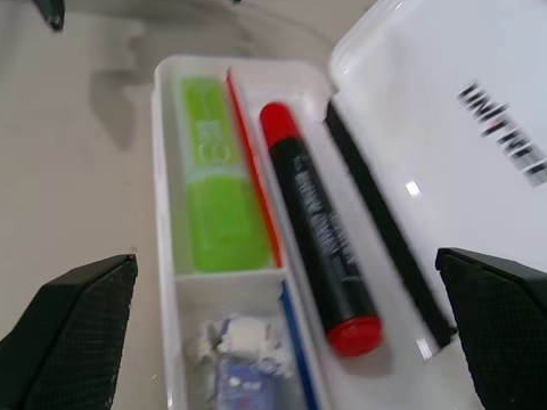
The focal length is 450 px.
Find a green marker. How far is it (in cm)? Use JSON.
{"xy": [229, 239], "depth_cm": 16.2}
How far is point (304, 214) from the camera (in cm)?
17.5
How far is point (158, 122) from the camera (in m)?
0.206
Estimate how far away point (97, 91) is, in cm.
23.9
